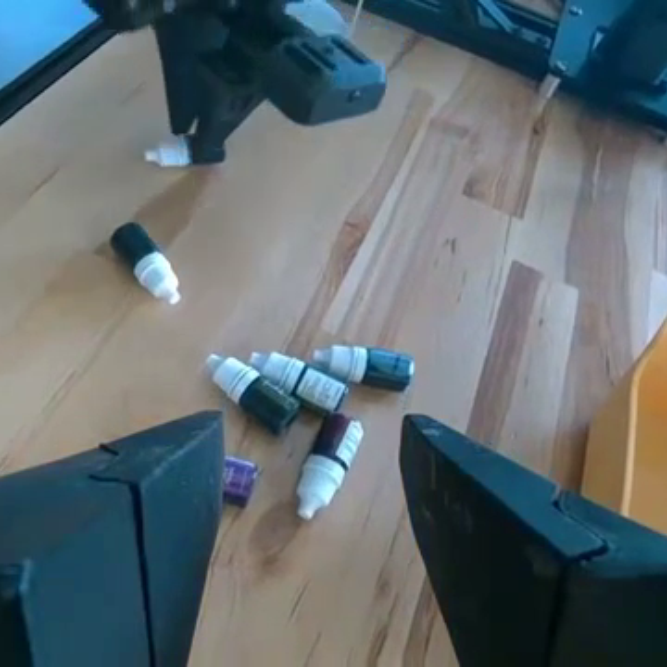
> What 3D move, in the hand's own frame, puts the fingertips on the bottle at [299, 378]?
0.005 meters to the right, 0.063 meters down and 0.160 meters forward
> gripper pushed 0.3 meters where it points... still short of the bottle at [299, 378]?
no
